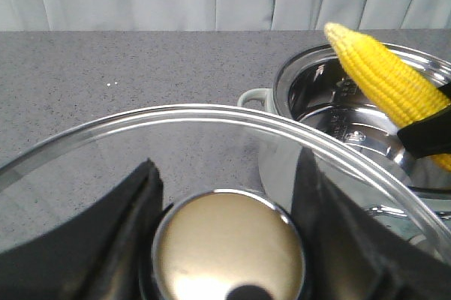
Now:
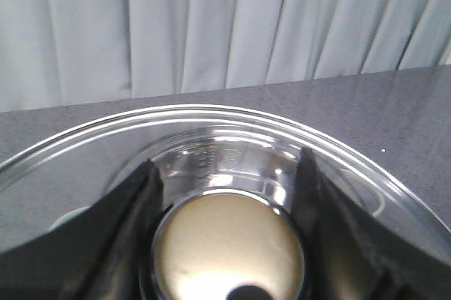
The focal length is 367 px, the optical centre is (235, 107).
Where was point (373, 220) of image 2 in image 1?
on the gripper
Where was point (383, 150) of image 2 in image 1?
out of view
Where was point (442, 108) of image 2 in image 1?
out of view
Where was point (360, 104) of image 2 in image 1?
out of view
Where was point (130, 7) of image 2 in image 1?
out of view
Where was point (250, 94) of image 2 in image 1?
[385, 36]
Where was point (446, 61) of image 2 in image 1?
out of view
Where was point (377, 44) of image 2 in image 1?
out of view
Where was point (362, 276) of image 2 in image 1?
on the gripper
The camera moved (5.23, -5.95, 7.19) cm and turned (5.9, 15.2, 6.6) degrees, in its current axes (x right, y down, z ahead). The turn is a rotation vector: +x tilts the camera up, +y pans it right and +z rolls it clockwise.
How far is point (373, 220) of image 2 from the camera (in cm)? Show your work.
Match in image 1: it moves with the camera, so can't triangulate
Depth ≈ 8.6 cm
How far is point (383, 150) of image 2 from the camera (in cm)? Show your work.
Match in image 1: out of view, so can't triangulate
Depth ≈ 63.8 cm
